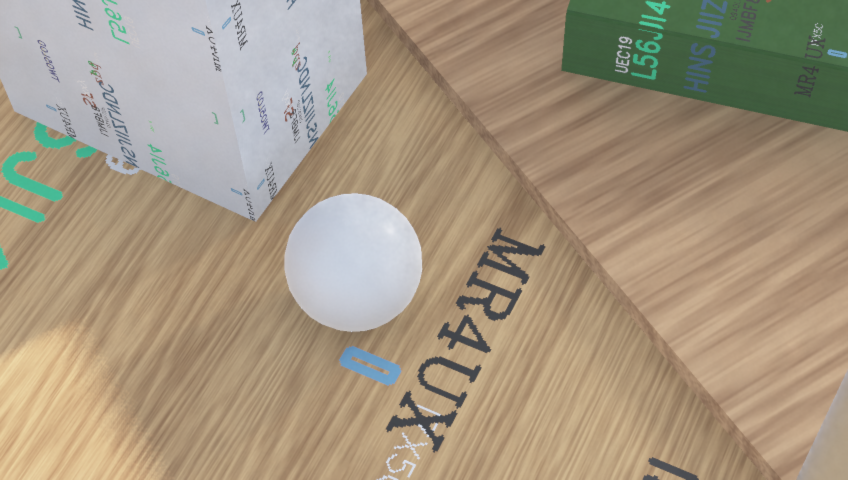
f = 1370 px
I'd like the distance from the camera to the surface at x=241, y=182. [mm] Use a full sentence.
The surface at x=241, y=182 sits 414 millimetres from the camera.
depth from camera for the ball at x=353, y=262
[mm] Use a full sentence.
The ball at x=353, y=262 sits 377 millimetres from the camera.
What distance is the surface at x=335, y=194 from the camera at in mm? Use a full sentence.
The scene depth at the surface at x=335, y=194 is 435 millimetres.
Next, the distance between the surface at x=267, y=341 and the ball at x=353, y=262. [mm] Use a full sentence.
distance from the surface at x=267, y=341 to the ball at x=353, y=262 is roughly 46 millimetres
